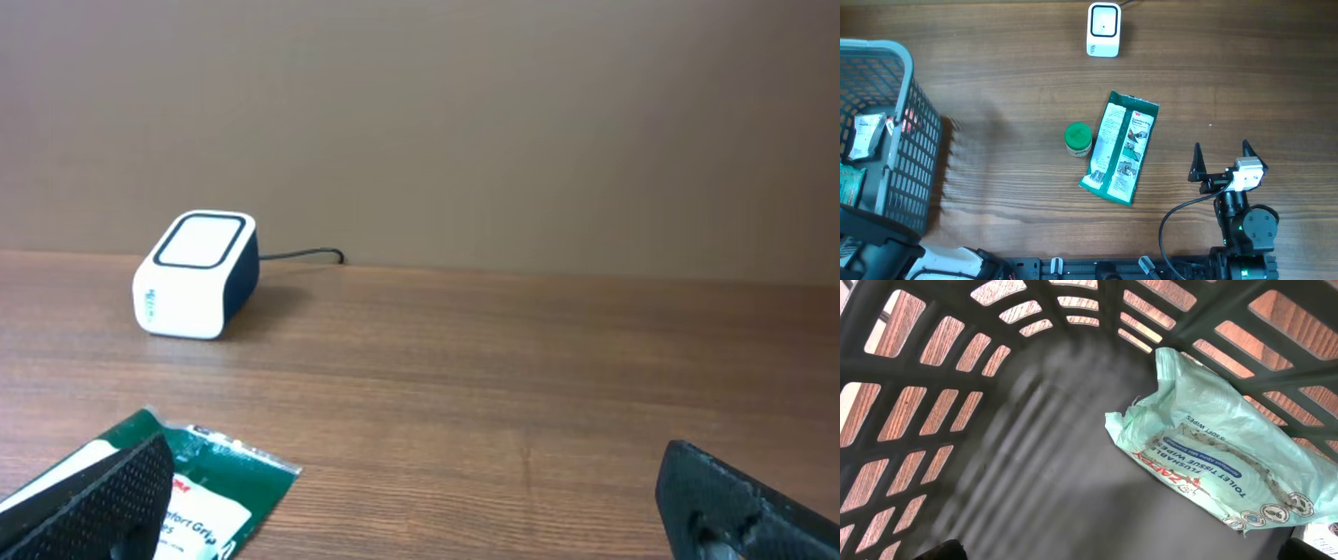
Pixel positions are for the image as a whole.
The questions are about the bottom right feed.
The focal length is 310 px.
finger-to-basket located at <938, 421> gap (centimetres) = 10.9
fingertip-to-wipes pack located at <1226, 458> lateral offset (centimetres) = 5.2 to the right
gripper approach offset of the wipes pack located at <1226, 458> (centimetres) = 6.4
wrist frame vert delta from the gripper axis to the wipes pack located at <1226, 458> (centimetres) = 0.1 up
